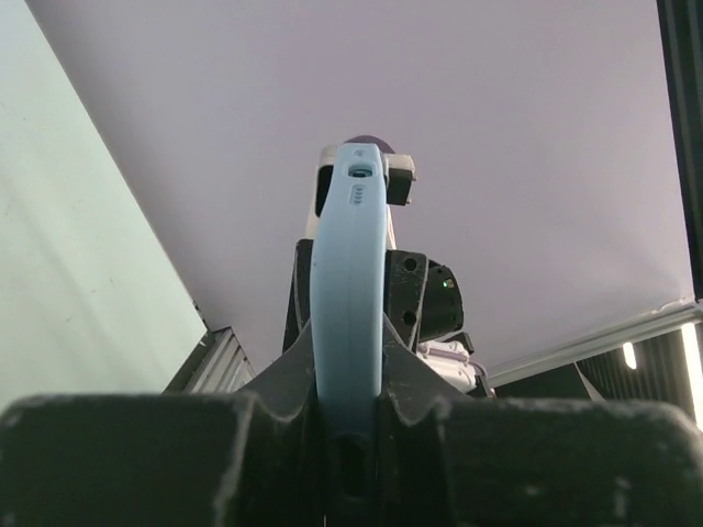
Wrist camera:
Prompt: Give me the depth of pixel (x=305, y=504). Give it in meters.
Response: About 0.076 m from the camera.

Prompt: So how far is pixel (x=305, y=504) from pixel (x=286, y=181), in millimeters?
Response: roughly 755 mm

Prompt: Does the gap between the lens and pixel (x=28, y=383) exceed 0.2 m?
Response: yes

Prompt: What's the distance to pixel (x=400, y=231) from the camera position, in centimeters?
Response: Its depth is about 82.3 cm.

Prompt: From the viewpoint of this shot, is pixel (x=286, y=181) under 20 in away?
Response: no

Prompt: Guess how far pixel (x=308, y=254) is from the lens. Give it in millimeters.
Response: The camera is 251 mm from pixel (x=308, y=254).

